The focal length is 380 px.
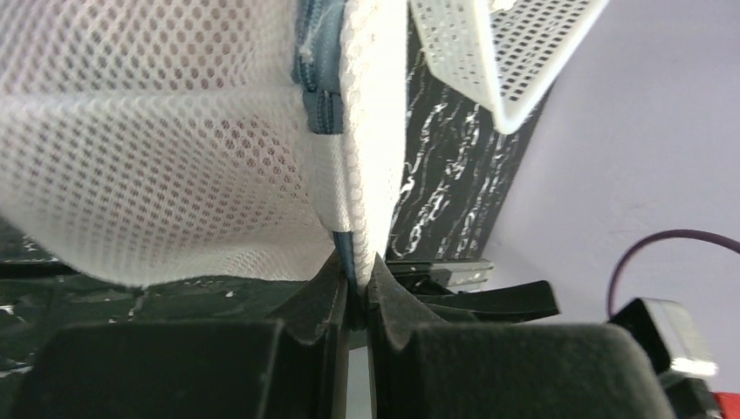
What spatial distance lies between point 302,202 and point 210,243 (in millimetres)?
46

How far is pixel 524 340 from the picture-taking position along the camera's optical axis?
0.033m

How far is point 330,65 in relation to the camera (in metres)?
0.080

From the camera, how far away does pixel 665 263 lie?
0.601 metres

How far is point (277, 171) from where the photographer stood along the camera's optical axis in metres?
0.128

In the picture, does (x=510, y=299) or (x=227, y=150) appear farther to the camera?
(x=510, y=299)

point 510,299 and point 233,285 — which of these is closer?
point 510,299

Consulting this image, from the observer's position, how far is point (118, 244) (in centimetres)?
14.1

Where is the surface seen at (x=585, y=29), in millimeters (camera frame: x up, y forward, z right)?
(200, 405, 241)

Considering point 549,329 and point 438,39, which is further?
point 438,39

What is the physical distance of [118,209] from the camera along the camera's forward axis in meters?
0.132

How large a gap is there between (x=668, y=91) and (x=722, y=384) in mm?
460

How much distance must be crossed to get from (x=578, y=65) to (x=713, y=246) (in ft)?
1.257

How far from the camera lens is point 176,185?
0.430ft

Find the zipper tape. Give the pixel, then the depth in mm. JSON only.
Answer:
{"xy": [318, 97], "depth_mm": 83}

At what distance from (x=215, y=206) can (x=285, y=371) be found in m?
0.112

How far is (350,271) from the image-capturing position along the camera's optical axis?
0.359 feet

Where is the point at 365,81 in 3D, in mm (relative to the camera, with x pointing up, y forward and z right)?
(29, 83, 0)
